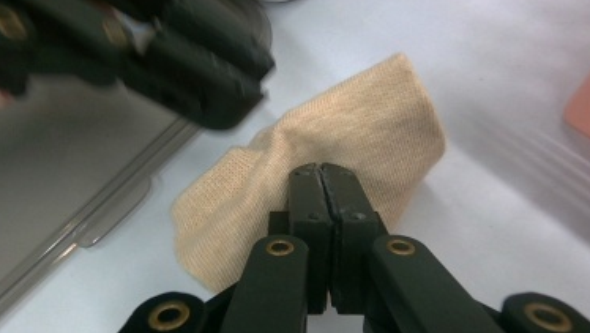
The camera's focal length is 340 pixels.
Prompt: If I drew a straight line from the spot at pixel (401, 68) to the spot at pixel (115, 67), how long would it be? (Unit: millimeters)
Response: Best guess: 74 mm.

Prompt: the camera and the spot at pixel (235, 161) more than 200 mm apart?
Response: No.

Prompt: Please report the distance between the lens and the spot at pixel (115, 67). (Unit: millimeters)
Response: The camera is 92 mm from the spot at pixel (115, 67).

